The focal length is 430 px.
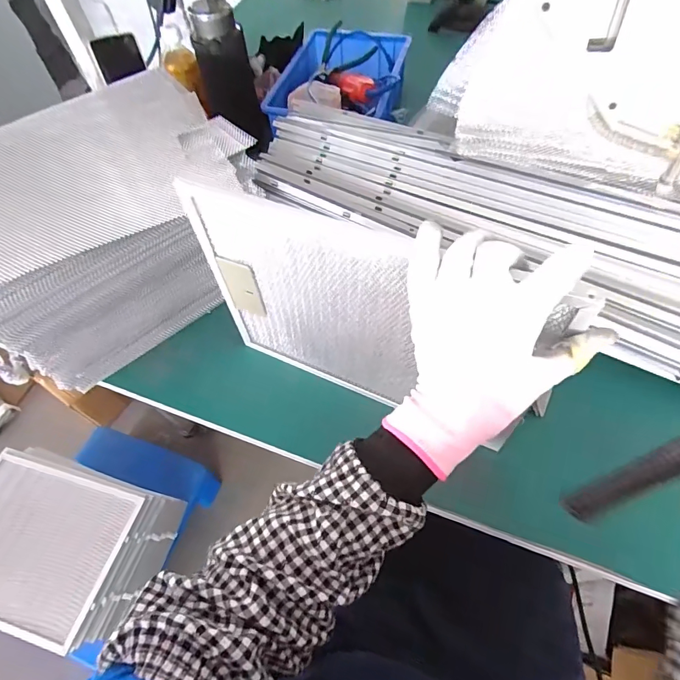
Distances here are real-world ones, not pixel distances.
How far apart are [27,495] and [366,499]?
100.9cm

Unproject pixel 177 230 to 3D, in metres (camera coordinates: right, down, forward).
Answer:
(-0.195, -0.131, 0.515)

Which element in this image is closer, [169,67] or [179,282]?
[179,282]

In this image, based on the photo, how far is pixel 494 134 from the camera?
1.626 feet

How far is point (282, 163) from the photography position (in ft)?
2.03

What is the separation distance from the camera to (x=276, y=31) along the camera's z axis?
3.661ft

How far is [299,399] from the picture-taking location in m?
0.78

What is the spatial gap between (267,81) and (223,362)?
55.2 cm

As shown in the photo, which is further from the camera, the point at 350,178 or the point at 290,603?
the point at 350,178

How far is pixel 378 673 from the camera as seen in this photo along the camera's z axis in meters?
0.42

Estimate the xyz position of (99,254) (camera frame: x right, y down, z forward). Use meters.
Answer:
(-0.258, -0.092, 0.461)

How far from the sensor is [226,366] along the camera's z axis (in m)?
0.70

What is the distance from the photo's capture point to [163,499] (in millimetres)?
951

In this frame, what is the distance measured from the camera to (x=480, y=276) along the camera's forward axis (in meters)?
0.29

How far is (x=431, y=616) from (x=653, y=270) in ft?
1.64

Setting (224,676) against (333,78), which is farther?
(333,78)

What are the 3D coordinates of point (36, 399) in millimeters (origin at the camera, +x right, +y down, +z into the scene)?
(-1196, 233, 1690)

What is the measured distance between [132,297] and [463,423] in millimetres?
430

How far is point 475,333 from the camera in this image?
0.957 ft

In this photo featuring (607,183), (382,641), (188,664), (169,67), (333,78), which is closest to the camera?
(188,664)

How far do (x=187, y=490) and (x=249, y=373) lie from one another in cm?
73.5

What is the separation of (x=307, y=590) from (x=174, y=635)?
0.09m

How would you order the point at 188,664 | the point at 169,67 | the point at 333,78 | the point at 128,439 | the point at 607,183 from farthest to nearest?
the point at 128,439 > the point at 333,78 > the point at 169,67 > the point at 607,183 > the point at 188,664
